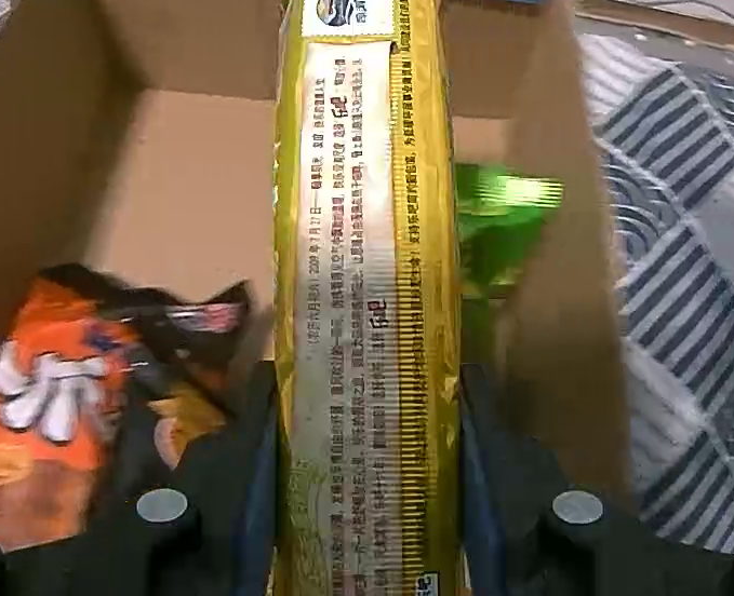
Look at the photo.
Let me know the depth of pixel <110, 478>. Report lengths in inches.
About 7.5 in
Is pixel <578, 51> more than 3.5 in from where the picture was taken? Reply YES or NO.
YES
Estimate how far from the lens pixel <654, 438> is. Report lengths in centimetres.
About 26.8 cm
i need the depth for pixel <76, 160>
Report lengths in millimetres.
About 301 mm
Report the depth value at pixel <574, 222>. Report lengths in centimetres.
About 21.8 cm
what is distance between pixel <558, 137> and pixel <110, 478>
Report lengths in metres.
About 0.200 m
